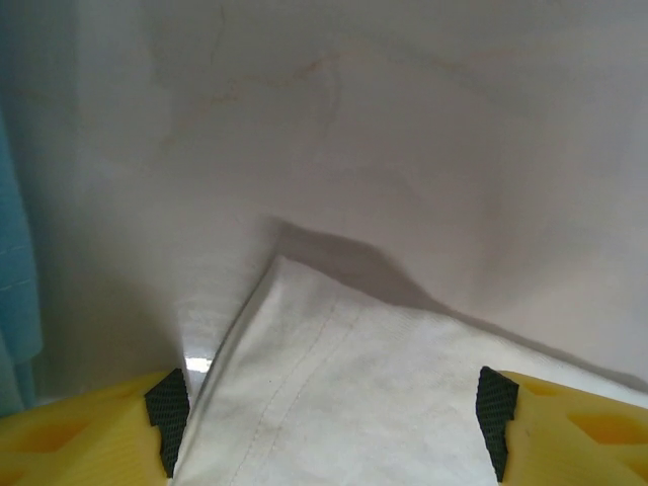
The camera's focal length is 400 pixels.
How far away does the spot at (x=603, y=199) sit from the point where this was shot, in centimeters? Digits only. 10.1
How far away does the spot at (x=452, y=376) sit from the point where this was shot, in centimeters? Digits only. 11.4
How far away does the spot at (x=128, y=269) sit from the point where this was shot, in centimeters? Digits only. 8.3
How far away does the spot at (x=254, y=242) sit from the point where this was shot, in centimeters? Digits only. 8.6
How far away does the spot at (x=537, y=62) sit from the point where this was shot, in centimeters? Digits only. 8.3
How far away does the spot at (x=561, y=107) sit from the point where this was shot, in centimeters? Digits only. 8.8
